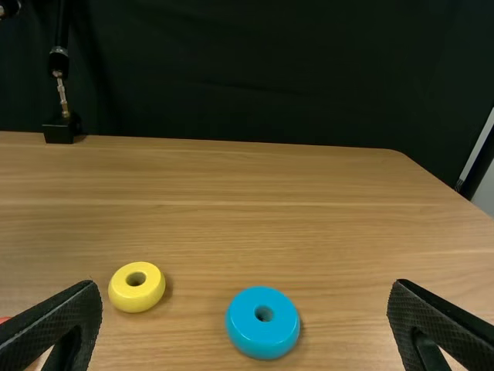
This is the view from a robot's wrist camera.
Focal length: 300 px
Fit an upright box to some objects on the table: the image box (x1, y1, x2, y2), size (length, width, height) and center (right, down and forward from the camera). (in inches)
1. blue ring: [225, 287, 300, 359]; [2.3, 2.2, 0.8]; [0.5, 4.6, 9.9] in

